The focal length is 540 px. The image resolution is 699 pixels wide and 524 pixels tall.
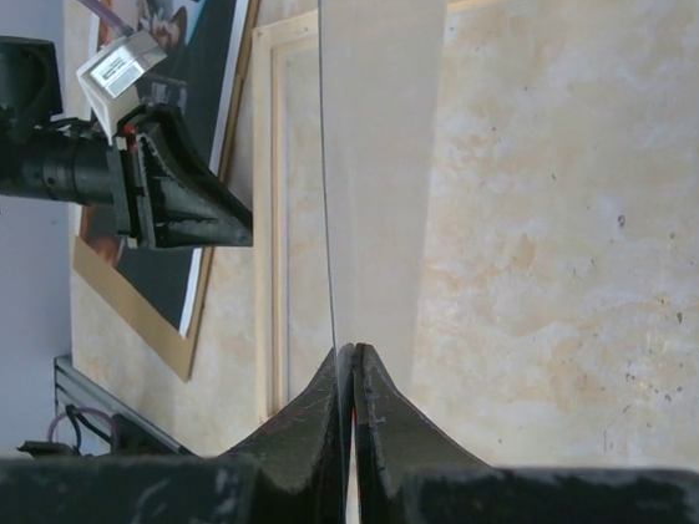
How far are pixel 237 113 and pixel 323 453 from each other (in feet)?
1.49

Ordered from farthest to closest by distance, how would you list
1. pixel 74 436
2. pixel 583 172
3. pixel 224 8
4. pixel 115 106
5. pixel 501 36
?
pixel 74 436 > pixel 224 8 > pixel 115 106 > pixel 501 36 > pixel 583 172

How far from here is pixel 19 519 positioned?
3.1 centimetres

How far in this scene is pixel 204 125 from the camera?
0.52 meters

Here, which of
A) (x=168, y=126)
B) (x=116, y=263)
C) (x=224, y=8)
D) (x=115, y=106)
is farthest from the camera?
(x=116, y=263)

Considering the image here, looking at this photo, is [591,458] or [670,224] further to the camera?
[591,458]

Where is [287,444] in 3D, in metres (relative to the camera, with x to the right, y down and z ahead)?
(-0.009, 0.027, 0.080)

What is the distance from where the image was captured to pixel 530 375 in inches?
12.49

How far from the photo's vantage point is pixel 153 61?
0.39 metres

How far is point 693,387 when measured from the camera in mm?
259

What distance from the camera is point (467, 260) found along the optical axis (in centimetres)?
34.2

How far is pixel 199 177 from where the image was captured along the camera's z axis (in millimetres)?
455

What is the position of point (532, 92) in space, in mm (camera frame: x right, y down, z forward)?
(105, -97, 307)

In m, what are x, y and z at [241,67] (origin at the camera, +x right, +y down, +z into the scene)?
(-0.095, -0.170, 0.481)

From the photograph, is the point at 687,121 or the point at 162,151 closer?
the point at 687,121

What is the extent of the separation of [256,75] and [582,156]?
0.952 feet

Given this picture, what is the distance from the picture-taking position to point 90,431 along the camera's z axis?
2.381 ft

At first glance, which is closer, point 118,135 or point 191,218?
point 118,135

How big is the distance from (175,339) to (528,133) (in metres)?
0.43

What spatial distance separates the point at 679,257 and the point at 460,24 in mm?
189

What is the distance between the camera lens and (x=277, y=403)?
1.581 ft

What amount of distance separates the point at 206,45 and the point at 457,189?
12.03 inches

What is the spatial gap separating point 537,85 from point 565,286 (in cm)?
11.5
